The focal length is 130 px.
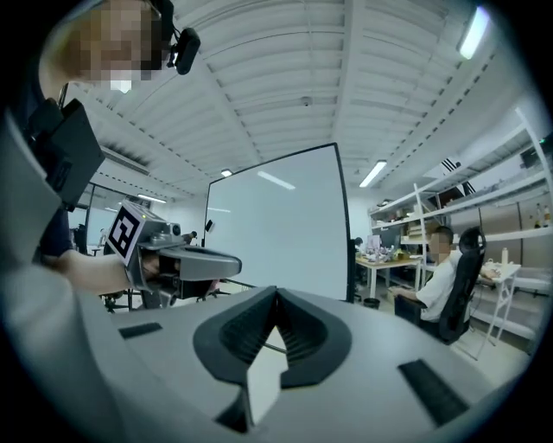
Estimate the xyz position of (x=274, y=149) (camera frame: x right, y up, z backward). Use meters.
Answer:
(-0.011, 1.386, -2.445)

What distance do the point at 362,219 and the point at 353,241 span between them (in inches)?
134.47

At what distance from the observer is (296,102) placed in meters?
1.411

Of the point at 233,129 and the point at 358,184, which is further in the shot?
the point at 358,184

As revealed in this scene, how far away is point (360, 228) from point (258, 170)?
3476 millimetres

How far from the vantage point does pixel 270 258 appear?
0.784 meters

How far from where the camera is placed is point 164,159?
2363 mm

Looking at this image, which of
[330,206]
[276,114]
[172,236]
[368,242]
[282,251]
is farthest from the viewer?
[368,242]

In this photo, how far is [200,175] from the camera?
3173 millimetres

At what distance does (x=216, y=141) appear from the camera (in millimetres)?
2123

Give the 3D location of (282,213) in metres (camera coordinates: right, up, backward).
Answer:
(0.044, 0.029, -0.793)

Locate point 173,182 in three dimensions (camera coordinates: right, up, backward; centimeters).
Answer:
(-336.5, 115.6, -358.9)

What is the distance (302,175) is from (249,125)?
1726 mm

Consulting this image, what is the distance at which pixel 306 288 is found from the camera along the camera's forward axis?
647 millimetres

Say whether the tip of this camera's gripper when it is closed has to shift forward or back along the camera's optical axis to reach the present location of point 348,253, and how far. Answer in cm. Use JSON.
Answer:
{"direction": "forward", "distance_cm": 47.5}

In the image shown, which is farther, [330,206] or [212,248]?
[212,248]

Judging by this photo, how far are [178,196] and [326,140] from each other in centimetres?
505.3

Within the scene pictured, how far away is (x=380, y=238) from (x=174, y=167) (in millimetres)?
5275

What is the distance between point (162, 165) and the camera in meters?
2.577

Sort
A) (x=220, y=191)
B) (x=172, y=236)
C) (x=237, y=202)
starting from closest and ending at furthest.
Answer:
(x=172, y=236) < (x=237, y=202) < (x=220, y=191)

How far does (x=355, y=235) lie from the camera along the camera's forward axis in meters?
3.241

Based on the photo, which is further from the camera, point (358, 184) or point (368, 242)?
point (358, 184)

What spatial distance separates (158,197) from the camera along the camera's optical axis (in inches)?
155.90

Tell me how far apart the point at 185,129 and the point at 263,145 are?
1447mm

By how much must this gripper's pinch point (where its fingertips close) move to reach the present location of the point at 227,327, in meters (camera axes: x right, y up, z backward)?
(-0.020, -0.010, 0.047)

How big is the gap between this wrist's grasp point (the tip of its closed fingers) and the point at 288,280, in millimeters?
677

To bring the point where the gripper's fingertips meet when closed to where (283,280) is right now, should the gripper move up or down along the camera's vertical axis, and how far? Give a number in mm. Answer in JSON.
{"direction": "down", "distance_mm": 314}
